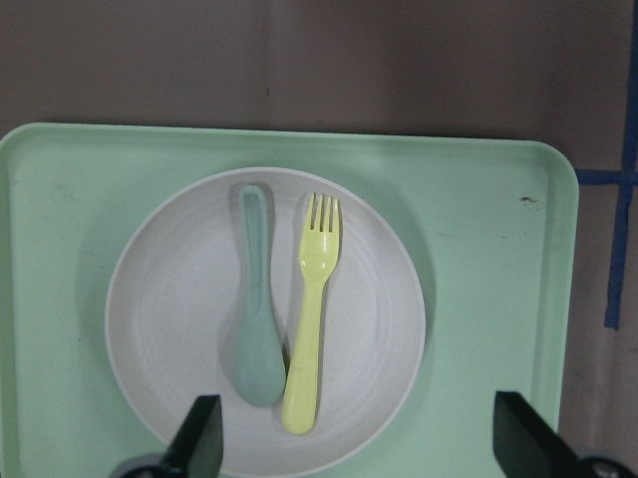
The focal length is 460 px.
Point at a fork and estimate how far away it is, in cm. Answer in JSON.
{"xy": [320, 244], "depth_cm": 30.0}
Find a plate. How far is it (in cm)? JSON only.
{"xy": [173, 301], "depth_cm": 30.9}
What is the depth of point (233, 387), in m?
0.315
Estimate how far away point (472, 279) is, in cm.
31.4
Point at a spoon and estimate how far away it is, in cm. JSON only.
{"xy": [257, 365], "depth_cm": 31.2}
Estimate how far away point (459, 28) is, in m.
0.300
